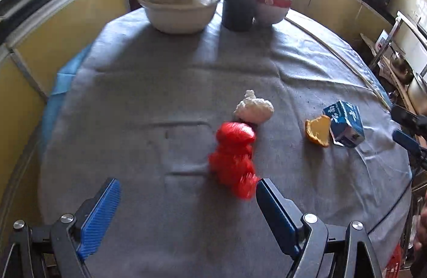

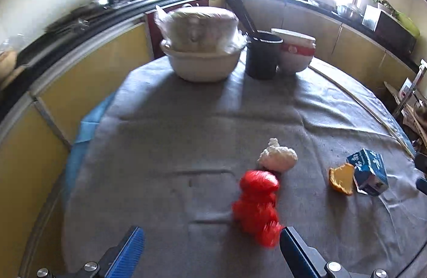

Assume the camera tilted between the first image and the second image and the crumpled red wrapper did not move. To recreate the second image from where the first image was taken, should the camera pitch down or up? Up
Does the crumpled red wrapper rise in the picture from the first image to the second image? No
